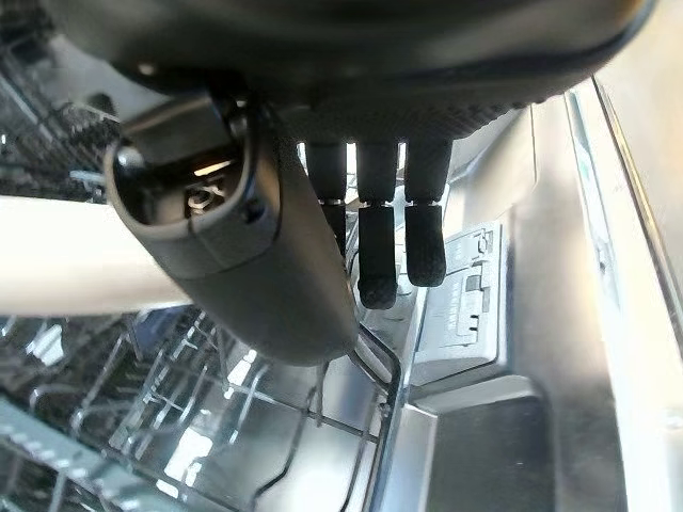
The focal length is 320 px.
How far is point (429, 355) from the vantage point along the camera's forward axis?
21.3 centimetres

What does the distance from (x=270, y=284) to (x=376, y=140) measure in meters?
0.043

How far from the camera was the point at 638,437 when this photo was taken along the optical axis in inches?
5.37

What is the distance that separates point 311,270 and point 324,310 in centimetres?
1.6

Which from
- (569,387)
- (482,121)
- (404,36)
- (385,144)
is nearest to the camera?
(404,36)

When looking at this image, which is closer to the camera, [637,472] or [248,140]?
[248,140]

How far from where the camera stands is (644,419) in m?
0.140

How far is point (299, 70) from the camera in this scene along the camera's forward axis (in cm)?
5.1

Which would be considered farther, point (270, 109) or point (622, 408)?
point (622, 408)

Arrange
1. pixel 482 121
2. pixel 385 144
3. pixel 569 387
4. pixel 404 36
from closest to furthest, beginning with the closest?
pixel 404 36 < pixel 482 121 < pixel 385 144 < pixel 569 387

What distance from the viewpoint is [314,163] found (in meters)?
0.119

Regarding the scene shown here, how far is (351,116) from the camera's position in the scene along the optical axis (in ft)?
0.217

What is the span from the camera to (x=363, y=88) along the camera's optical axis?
0.055 metres

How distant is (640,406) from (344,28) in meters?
0.192

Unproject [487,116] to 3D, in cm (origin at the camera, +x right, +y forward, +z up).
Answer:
(3.1, 6.8, 3.2)

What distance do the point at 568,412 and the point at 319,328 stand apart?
14.7 cm

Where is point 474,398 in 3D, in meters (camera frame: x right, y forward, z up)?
(0.081, 0.197, -0.080)

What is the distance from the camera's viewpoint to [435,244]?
128 mm

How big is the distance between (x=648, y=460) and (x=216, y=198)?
188 millimetres

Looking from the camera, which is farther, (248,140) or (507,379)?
(507,379)

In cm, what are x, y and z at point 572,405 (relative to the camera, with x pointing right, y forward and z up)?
(11.3, 15.8, -6.8)

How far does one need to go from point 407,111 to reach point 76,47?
0.054 m

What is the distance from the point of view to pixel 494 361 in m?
0.199
